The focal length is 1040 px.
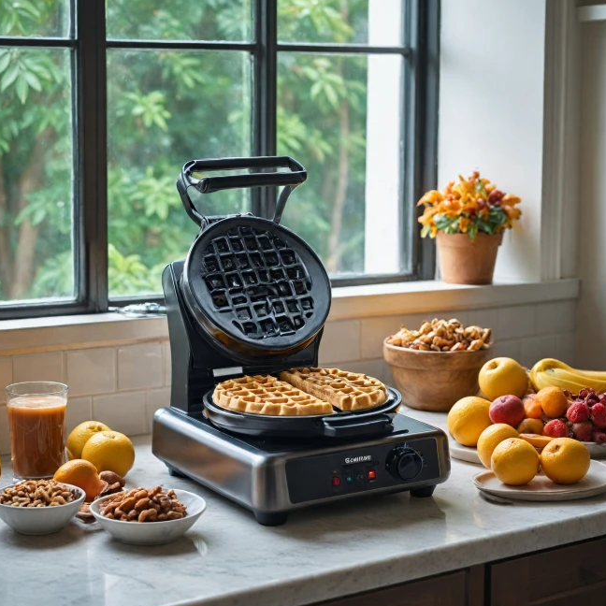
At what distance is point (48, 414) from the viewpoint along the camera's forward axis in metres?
1.92

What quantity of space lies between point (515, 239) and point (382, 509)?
4.12ft

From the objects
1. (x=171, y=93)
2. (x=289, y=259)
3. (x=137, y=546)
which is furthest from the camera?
(x=171, y=93)

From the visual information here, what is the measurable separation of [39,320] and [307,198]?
849mm

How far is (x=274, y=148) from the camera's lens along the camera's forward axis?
2.65 metres

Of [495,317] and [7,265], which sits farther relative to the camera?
[495,317]

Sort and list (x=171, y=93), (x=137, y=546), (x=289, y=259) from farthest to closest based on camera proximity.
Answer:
(x=171, y=93), (x=289, y=259), (x=137, y=546)

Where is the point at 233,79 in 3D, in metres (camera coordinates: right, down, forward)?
(-0.18, -0.56, 2.61)

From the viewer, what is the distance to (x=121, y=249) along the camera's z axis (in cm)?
250

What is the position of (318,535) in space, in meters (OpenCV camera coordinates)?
(0.02, 0.38, 1.68)

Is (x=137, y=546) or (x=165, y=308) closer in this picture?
(x=137, y=546)

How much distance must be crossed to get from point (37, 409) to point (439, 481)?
0.74 meters

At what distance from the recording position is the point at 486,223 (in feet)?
8.86

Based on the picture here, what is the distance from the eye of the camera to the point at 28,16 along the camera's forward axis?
231cm

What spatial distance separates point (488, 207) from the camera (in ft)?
8.87

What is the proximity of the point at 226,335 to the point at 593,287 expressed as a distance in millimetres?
1322

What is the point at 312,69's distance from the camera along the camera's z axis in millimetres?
2739

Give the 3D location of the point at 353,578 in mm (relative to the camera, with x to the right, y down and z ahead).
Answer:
(74, 410, 1552)

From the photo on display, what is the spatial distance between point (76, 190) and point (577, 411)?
1221 millimetres

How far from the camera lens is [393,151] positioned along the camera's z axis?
2.94 meters

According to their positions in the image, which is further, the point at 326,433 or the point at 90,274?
the point at 90,274

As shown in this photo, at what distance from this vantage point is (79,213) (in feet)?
7.89

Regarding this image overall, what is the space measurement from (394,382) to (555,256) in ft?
1.90
